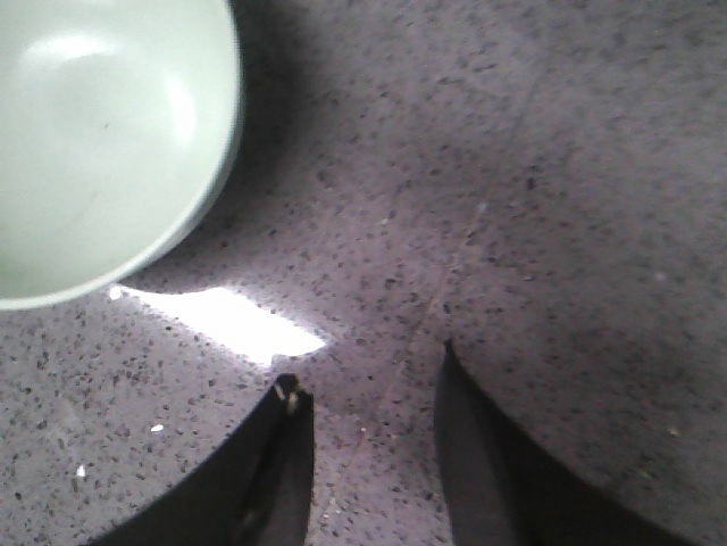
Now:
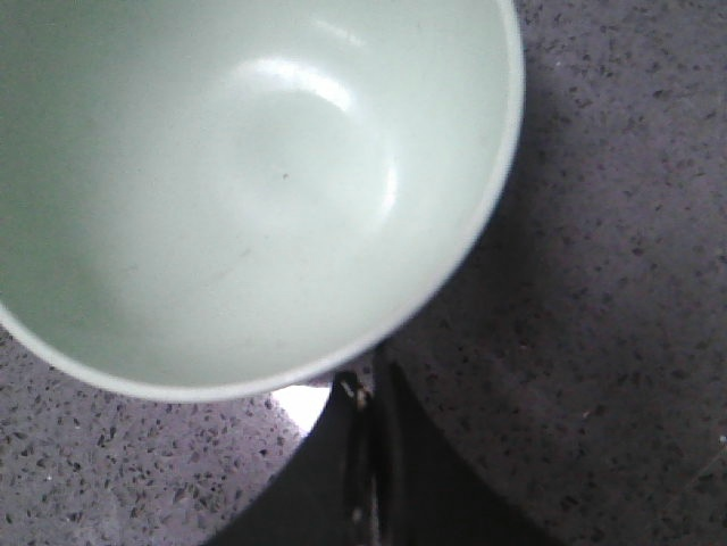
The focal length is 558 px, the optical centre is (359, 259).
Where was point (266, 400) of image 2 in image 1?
[156, 291]
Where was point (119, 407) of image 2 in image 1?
[44, 336]
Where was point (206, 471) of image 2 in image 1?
[130, 356]
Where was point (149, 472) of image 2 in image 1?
[86, 373]
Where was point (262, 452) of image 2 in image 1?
[167, 328]
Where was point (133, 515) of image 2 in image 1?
[86, 407]
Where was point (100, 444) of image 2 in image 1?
[39, 367]
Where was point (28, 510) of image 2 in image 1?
[3, 434]
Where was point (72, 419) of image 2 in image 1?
[9, 357]
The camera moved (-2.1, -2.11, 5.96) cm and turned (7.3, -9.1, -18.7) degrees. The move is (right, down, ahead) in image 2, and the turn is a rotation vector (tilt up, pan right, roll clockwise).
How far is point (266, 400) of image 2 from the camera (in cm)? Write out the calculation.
Match in image 1: (156, 291)
Lens distortion: small
Corrected for the turn = (156, 291) rotated by (-7.3, 9.1, 18.7) degrees = (238, 308)
Shift in y = 308 - 400 = -92 px
Pixels from centre = 308 - 259 = 49 px
Depth = (focal length × move down - pixels from centre × move ahead) / shift = (558 × (-2.11) - 49 × 5.96) / (-92) = (-1177.38 - 292.04) / (-92) = -1469.42 / (-92) = 16.0 cm
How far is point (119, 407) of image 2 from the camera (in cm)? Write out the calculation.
Match in image 1: (44, 336)
Lens distortion: small
Corrected for the turn = (44, 336) rotated by (-7.3, 9.1, 18.7) degrees = (129, 314)
Shift in y = 314 - 407 = -93 px
Pixels from centre = 314 - 259 = 55 px
Depth = (focal length × move down - pixels from centre × move ahead) / shift = (558 × (-2.11) - 55 × 5.96) / (-93) = (-1177.38 - 327.8) / (-93) = -1505.18 / (-93) = 16.2 cm
